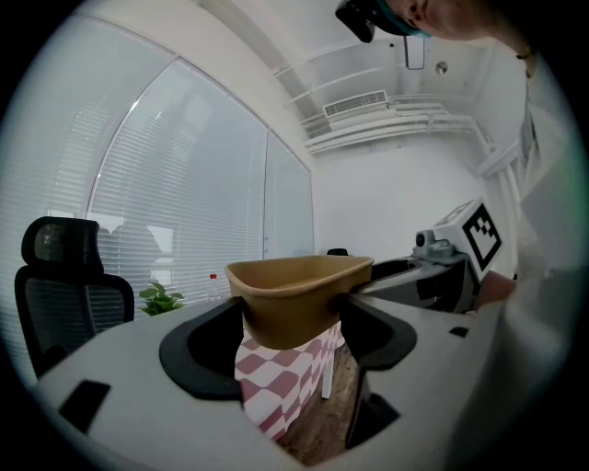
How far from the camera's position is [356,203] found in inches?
79.38

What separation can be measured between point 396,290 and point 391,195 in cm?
226.5

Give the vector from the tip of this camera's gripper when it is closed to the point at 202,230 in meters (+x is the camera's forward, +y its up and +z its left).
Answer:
(0.586, 0.063, 0.516)

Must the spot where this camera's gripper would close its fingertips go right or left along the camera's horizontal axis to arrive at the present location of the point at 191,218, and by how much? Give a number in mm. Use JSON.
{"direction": "left", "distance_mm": 552}

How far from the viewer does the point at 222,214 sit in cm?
81.4

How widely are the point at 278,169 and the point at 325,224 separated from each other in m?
1.18

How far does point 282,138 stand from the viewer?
4.845 feet

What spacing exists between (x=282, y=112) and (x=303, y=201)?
1274mm

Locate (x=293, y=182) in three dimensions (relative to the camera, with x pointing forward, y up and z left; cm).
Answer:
(164.4, 61.0, 0.6)

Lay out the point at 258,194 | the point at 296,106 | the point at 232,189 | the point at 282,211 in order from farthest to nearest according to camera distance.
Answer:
the point at 296,106, the point at 282,211, the point at 258,194, the point at 232,189

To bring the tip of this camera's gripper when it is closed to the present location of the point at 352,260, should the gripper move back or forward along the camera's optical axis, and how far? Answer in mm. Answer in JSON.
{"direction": "forward", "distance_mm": 33}

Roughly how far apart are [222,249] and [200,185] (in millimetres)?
406

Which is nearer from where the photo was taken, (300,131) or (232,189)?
(232,189)

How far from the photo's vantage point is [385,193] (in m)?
1.83

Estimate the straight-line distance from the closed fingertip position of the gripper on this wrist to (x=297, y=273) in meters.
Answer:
0.05

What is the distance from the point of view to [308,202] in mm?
2002

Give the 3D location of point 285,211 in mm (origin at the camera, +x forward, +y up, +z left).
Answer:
(1446, 222, 83)

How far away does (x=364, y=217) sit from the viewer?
1.94 metres

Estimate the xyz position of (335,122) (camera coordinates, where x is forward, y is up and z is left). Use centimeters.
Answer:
(166.5, 159.7, -61.0)

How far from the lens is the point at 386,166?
6.071ft

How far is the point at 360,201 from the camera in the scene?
6.541 ft

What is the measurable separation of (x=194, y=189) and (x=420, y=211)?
2.53m

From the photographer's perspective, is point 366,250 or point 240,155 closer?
point 240,155

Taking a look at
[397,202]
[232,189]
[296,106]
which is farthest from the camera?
[296,106]

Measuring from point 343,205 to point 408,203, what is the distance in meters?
0.98

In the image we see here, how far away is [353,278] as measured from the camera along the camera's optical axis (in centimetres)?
9.9
